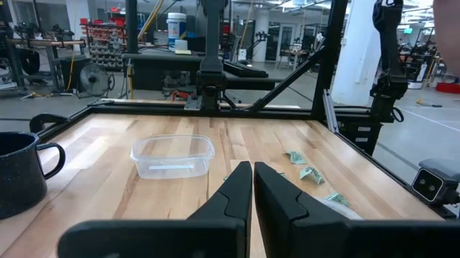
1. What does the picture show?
A gripper's dark fingers reach over a light wooden table holding a dark mug, a clear plastic container and some small greenish items, with robot equipment and a workshop behind.
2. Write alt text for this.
A robot workspace with a wooden tabletop, a clear container and a dark mug.
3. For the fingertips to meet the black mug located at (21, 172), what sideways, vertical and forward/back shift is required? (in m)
left: 0.292 metres, down: 0.102 metres and forward: 0.173 metres
